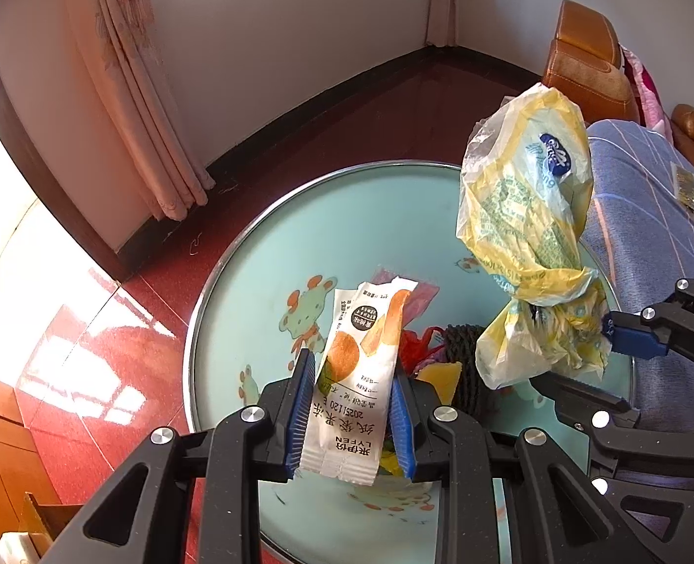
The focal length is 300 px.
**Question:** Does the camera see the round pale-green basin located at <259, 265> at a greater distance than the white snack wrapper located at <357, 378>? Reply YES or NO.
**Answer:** YES

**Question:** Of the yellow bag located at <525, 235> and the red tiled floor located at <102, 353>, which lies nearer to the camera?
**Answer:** yellow bag

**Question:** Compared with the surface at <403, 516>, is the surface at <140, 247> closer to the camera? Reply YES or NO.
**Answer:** NO

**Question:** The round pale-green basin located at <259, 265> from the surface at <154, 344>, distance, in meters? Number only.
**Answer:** 0.800

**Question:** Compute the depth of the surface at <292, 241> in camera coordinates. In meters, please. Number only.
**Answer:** 0.168

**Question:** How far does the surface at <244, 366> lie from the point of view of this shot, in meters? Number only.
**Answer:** 0.152

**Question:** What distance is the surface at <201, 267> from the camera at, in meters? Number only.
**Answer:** 0.865

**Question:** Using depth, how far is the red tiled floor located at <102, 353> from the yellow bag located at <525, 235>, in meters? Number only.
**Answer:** 1.077

